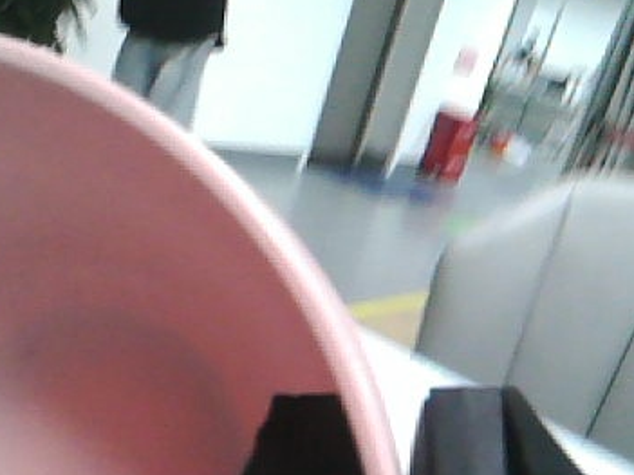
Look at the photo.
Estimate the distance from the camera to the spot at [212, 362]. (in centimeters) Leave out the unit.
15.5
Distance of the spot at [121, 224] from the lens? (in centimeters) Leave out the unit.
14.6
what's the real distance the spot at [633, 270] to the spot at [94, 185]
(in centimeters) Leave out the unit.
105.2
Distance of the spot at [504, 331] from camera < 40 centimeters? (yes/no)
No.
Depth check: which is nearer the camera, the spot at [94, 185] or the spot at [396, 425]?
spot at [94, 185]
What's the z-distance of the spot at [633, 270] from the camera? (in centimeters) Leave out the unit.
109.8
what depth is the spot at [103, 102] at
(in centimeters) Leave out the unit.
11.7
